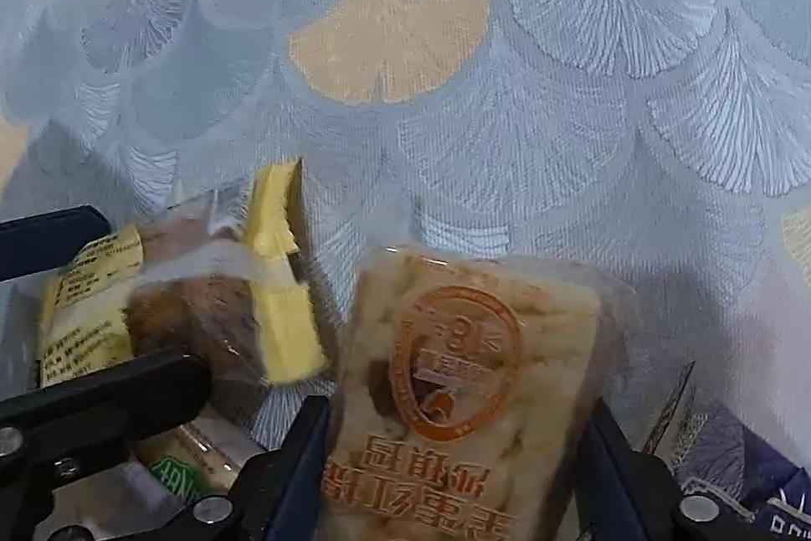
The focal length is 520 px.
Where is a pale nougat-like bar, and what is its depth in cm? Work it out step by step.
Pixel: (472, 369)
Opposite edges: (339, 409), (571, 458)
Size in the image = sqrt((571 - 339)**2 + (458 - 409)**2) = 237 px
Actual size ~ 4.6 cm
Depth = focal length * actual size / size in the image = 520 * 4.6 / 237 = 10.1 cm
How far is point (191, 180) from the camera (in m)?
0.141
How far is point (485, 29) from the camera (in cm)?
12.8
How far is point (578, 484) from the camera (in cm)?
9.9
